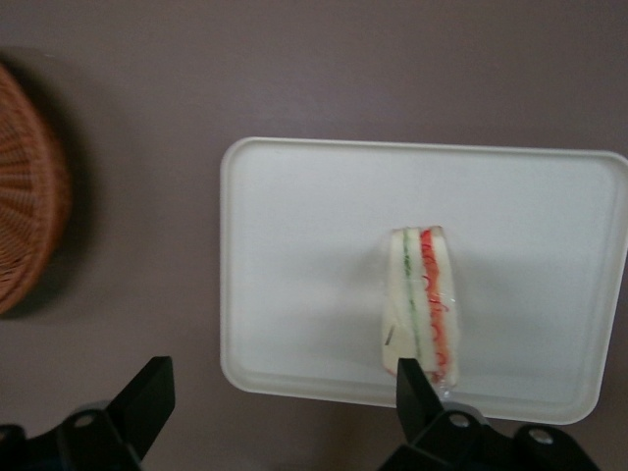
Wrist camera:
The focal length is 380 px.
1. Is my end effector aligned on the tray near (295, 276) inside 1 centimetre? Return a boolean.
false
2. Please state the horizontal and vertical adjustment that aligns the gripper's axis with the basket near (25, 196). Roughly is fine. Write numbers in words.
twenty-nine centimetres to the left, then six centimetres up
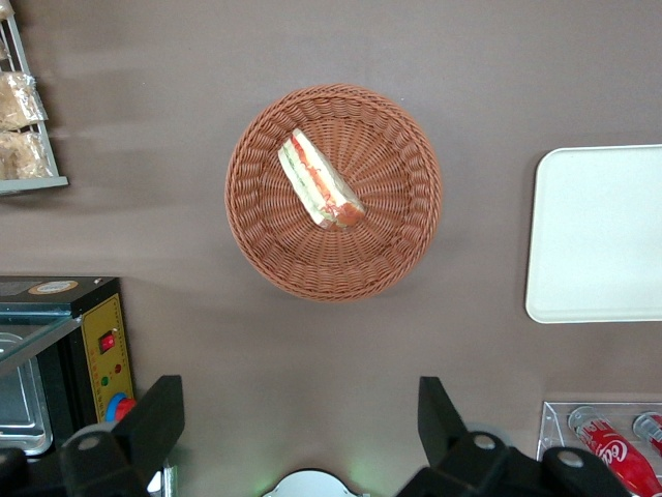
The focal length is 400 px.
3. Please state the horizontal and vertical adjustment that aligns the gripper's axis with the reddish-brown wicker basket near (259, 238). Roughly is fine. Write numbers in words.
nine centimetres to the left, then zero centimetres up
